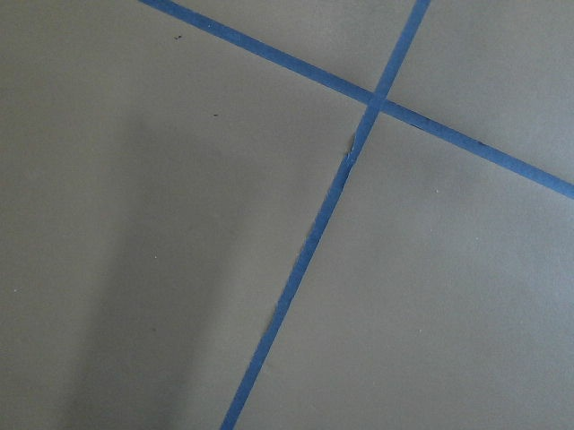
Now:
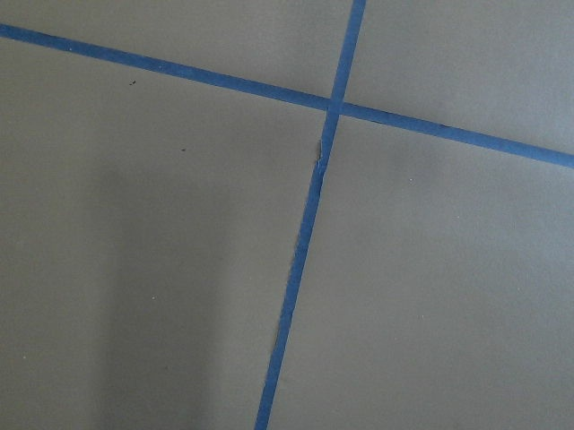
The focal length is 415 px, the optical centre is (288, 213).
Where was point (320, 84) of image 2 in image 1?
[366, 76]
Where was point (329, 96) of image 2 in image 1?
[373, 90]
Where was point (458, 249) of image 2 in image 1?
[470, 270]
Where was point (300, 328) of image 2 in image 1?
[296, 317]
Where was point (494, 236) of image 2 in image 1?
[509, 264]
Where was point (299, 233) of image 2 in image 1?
[314, 222]
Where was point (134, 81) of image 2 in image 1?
[180, 36]
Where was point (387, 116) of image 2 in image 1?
[427, 122]
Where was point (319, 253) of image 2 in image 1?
[330, 247]
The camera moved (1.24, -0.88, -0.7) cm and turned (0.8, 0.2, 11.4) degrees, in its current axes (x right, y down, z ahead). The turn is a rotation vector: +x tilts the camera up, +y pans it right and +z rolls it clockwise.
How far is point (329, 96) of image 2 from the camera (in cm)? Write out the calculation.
In image 1: (373, 90)
Lens distortion: small
Without the rotation = (373, 90) rotated by (-0.8, -0.2, -11.4) degrees = (346, 82)
Shift in x = 346 − 329 = 17 px
Pixels from centre = 346 − 288 = 58 px
Depth = (focal length × move right − pixels from centre × move ahead) / shift = (415 × 1.24 − 58 × (-0.7)) / 17 = (514.6 − (-40.6)) / 17 = 555.2 / 17 = 32.7 cm
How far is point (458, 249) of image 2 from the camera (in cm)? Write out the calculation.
In image 1: (470, 270)
Lens distortion: small
Without the rotation = (470, 270) rotated by (-0.8, -0.2, -11.4) degrees = (477, 239)
Shift in x = 477 − 458 = 19 px
Pixels from centre = 477 − 288 = 189 px
Depth = (focal length × move right − pixels from centre × move ahead) / shift = (415 × 1.24 − 189 × (-0.7)) / 19 = (514.6 − (-132.3)) / 19 = 646.9 / 19 = 34.0 cm
